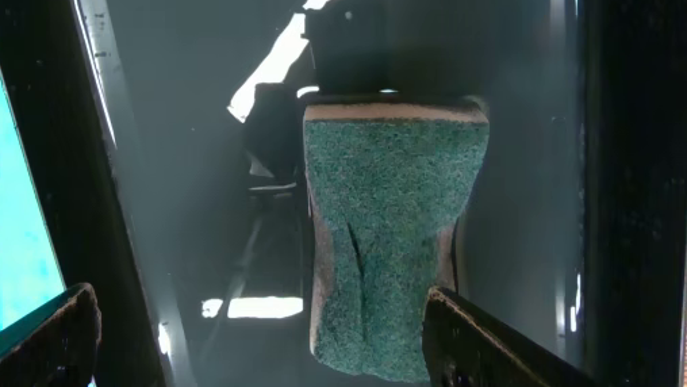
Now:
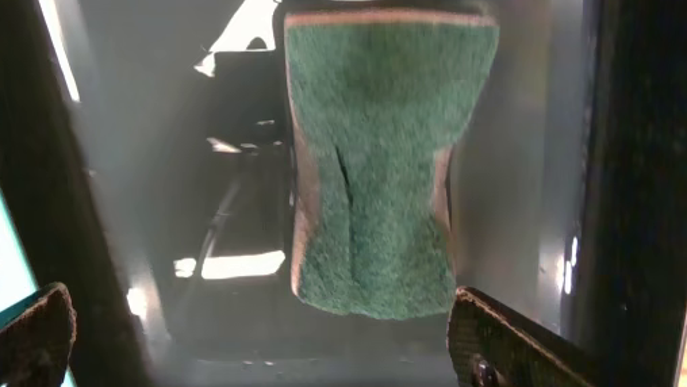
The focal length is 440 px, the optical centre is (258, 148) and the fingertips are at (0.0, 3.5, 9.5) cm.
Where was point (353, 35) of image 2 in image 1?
[361, 131]
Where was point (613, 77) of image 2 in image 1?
[600, 165]
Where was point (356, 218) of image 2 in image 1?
[366, 287]
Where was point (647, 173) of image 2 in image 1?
[634, 254]
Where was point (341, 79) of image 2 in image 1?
[351, 167]
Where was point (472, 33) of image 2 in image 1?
[465, 130]
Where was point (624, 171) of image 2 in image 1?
[615, 251]
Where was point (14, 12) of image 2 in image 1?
[75, 101]
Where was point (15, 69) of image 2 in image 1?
[74, 148]
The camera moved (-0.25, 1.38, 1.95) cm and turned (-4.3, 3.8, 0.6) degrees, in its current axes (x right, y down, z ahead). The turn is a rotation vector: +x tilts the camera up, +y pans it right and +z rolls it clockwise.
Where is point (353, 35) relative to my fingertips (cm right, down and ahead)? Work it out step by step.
Same point in image 1: (361, 131)
Lens distortion: small
Corrected for the turn = (361, 131) rotated by (4.3, -3.8, -0.6) degrees = (331, 97)
Disparity in y = 97 − 35 = 62 px
Pixels from centre = 97 − 148 = -51 px
Depth = (focal length × move down − pixels from centre × move ahead) / disparity = (440 × 1.38 − (-51) × 1.95) / 62 = (607.2 − (-99.45)) / 62 = 706.65 / 62 = 11.4 cm
Right of the camera = (x − centre x) × depth / focal length = (353 − 258) × 11.4 / 440 = 2.5 cm
Down from the camera = (y − centre y) × depth / focal length = (35 − 148) × 11.4 / 440 = -2.9 cm
Offset = (right, down, depth) − fingertips = (2.5, -2.9, 11.4) − (0.0, 3.5, 9.5) = (2.5, -6.4, 1.9) cm
Between the fingers? no
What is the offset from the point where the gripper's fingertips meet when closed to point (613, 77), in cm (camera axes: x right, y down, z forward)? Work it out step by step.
Same point in image 1: (600, 165)
Lens distortion: small
Corrected for the turn = (600, 165) rotated by (4.3, -3.8, -0.6) degrees = (555, 129)
Disparity in x = 555 − 613 = -58 px
Pixels from centre = 555 − 258 = 297 px
Depth = (focal length × move right − pixels from centre × move ahead) / disparity = (440 × (-0.25) − 297 × 1.95) / (-58) = (-110 − 579.15) / (-58) = -689.15 / (-58) = 11.9 cm
Right of the camera = (x − centre x) × depth / focal length = (613 − 258) × 11.9 / 440 = 9.6 cm
Down from the camera = (y − centre y) × depth / focal length = (77 − 148) × 11.9 / 440 = -1.9 cm
Offset = (right, down, depth) − fingertips = (9.6, -1.9, 11.9) − (0.0, 3.5, 9.5) = (9.6, -5.4, 2.4) cm
Between the fingers? no
